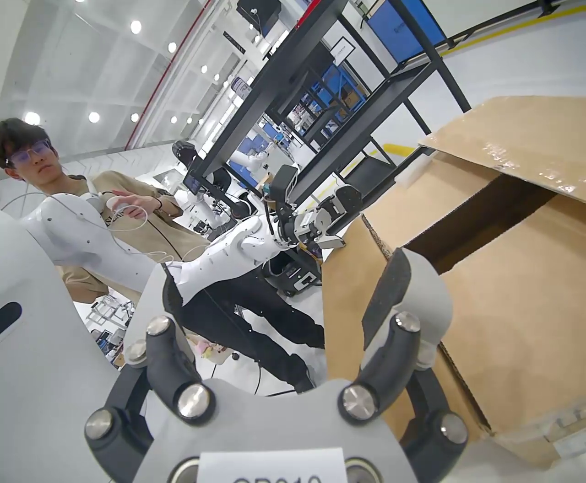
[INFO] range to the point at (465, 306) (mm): 158
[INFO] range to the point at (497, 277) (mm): 153
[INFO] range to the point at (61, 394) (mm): 236
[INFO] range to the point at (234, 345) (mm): 849
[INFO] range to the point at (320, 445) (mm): 48
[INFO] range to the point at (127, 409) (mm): 66
